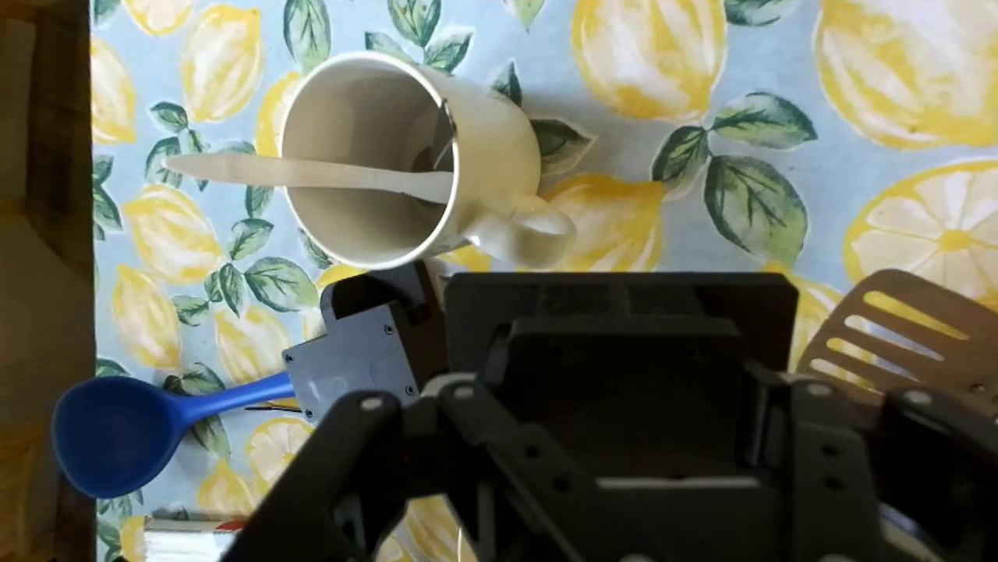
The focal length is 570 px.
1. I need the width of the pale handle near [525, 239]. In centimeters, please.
I'd put it at 4.1 cm.
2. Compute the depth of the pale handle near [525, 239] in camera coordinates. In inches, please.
Roughly 9.0 in.
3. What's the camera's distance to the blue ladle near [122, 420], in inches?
Maybe 16.9 in.
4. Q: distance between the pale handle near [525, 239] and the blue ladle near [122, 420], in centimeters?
It comes to 37.6 cm.
